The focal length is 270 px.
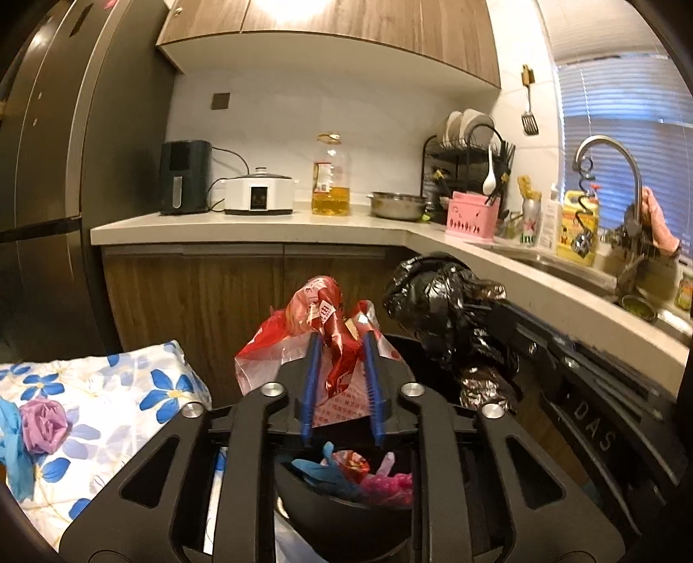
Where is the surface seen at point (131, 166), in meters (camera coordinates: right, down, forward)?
(-0.810, -0.415, 0.698)

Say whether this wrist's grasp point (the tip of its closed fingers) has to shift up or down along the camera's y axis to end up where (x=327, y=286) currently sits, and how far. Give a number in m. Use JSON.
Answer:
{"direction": "up", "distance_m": 0.029}

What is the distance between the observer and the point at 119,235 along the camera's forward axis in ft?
1.81

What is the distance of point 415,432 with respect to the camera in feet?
0.20

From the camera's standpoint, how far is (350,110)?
1.10 meters

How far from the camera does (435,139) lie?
3.830ft

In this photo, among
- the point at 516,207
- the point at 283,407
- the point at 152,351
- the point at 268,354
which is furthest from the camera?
the point at 516,207

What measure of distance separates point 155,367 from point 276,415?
35.8cm

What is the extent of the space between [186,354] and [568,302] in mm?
951

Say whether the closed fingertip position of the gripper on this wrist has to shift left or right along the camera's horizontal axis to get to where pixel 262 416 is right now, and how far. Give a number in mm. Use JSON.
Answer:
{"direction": "left", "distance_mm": 22}

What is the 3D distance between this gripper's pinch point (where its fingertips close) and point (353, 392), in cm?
2.6

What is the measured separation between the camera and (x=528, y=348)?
3.71 inches

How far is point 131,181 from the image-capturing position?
2.354 feet

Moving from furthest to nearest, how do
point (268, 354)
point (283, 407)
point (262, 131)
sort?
point (262, 131) > point (268, 354) > point (283, 407)

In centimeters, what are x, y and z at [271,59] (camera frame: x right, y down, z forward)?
(-32.7, -98.1, 86.7)

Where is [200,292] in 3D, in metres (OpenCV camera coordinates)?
(-0.407, 0.048, 0.673)

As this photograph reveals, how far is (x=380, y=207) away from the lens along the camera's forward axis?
1.09 m

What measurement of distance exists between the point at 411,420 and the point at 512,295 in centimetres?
36.1

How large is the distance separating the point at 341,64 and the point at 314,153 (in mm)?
474

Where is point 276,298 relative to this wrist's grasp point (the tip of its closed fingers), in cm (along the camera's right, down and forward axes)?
(-18.7, 2.9, 59.9)

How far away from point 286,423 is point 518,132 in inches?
50.11

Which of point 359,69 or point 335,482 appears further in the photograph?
point 359,69

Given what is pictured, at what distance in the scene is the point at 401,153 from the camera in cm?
121.7

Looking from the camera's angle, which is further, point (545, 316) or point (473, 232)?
point (473, 232)

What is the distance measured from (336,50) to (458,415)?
48.13 inches

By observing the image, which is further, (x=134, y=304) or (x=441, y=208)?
(x=441, y=208)

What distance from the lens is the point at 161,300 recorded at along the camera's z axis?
65.2 centimetres
